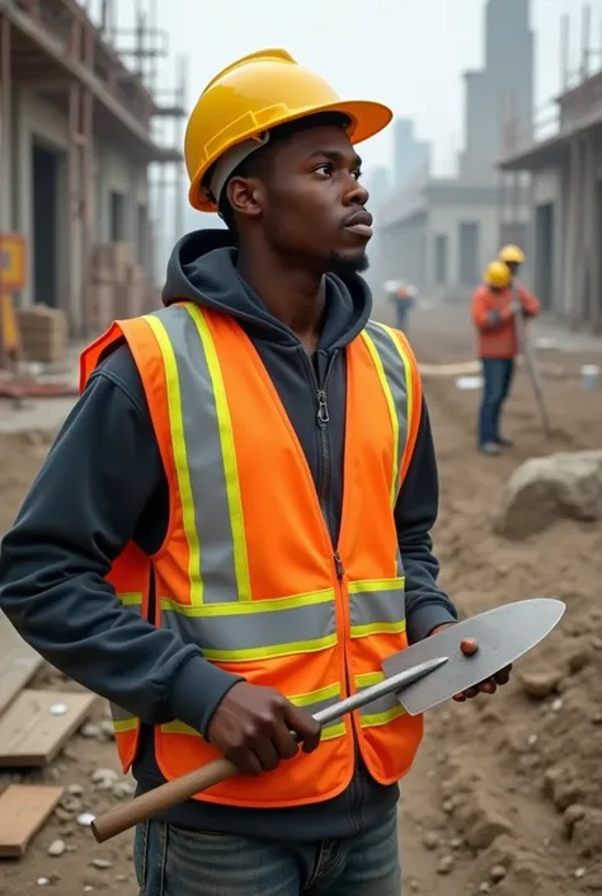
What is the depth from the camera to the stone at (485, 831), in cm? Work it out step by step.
Edge pixels: (467, 844), (507, 820)
Actual size parallel to the image plane: about 14.6 cm
Apparent size = sqrt((507 - 467)^2 + (844 - 820)^2) = 47 px
Focal length: about 1160 px
Depth = focal length * actual size / apparent size = 1160 * 14.6 / 47 = 360.3 cm
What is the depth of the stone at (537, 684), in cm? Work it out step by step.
Edge pixels: (519, 681), (561, 681)
Actual size parallel to the image plane: about 16.8 cm
Apparent size = 561 - 519 = 42 px
Depth = focal length * actual size / apparent size = 1160 * 16.8 / 42 = 464.0 cm
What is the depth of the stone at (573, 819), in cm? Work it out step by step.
Edge pixels: (584, 806), (566, 837)
Actual size parallel to the image plane: about 11.3 cm
Apparent size = sqrt((584 - 566)^2 + (837 - 806)^2) = 36 px
Depth = focal length * actual size / apparent size = 1160 * 11.3 / 36 = 364.1 cm
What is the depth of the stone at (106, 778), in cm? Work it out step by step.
Edge pixels: (91, 778), (119, 778)
Actual size parallel to the image plane: about 9.8 cm
Apparent size = 119 - 91 = 28 px
Depth = focal length * actual size / apparent size = 1160 * 9.8 / 28 = 406.0 cm
